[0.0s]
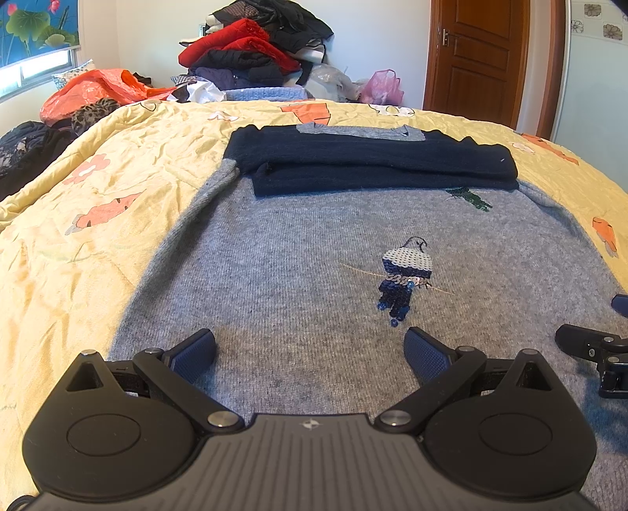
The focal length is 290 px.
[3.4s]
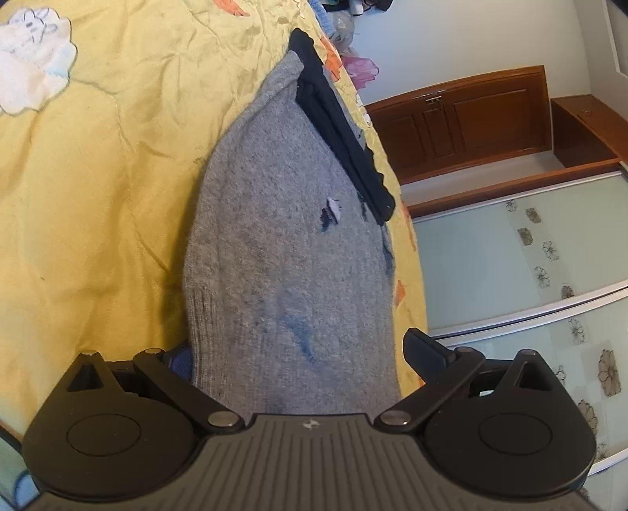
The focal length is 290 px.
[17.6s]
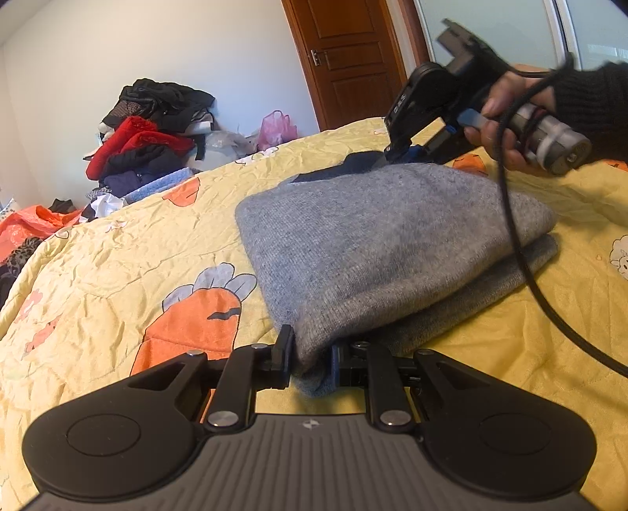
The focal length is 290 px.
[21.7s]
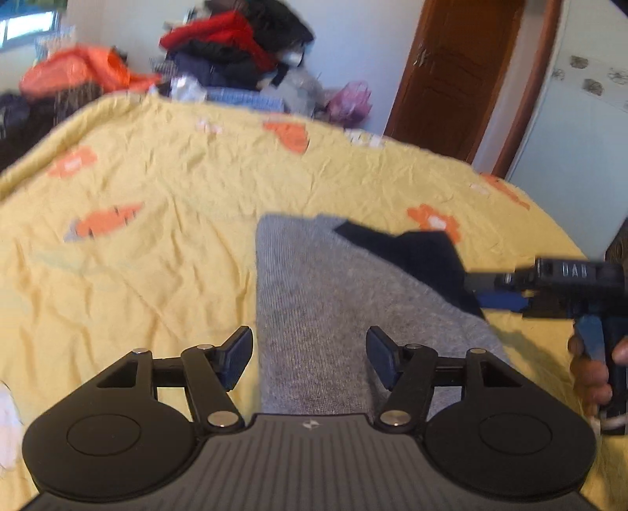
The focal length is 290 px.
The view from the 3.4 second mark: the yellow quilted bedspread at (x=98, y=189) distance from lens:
10.0 cm
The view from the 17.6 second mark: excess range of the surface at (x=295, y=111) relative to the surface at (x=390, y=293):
201.7 cm
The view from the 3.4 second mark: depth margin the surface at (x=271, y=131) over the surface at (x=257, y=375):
8.1 cm
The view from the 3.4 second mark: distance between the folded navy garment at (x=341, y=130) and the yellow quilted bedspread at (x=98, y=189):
38.0 cm
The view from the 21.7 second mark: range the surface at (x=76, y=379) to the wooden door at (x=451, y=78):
263.9 cm
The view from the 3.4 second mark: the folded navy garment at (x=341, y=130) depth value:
41.3 cm
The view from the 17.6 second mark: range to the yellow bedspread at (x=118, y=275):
32.8 cm
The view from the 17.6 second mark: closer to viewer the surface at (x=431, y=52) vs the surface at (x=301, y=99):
the surface at (x=431, y=52)
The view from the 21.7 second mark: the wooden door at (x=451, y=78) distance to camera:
184.0 cm
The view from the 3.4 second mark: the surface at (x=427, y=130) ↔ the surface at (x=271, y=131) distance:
250.2 cm
